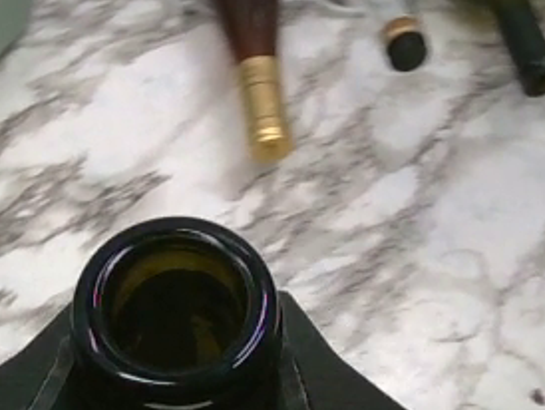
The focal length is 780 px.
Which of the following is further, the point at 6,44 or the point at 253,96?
the point at 6,44

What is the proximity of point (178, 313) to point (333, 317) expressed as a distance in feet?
1.144

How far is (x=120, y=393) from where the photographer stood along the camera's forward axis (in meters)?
0.092

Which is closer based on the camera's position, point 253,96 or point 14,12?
point 253,96

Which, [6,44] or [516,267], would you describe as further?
[6,44]

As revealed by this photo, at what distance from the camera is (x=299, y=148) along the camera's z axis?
524mm

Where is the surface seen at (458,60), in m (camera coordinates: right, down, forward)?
(0.136, -0.106, 0.584)

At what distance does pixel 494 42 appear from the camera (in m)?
0.598

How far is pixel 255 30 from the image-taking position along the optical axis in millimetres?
507

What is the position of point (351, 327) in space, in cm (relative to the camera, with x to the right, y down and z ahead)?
(4.5, 7.2, 46.0)

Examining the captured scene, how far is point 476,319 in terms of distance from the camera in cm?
47.2

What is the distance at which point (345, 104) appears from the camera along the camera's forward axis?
54.9cm

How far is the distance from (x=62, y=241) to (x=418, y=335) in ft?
0.720

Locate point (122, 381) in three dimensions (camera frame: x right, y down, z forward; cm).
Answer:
(-1.9, 2.2, 9.8)

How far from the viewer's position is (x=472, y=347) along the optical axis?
0.462 meters

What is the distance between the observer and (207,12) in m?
0.579

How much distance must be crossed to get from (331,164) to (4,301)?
22.5 cm

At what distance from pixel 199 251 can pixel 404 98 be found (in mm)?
465

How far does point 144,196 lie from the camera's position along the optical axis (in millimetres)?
491

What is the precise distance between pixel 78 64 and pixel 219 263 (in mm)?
460
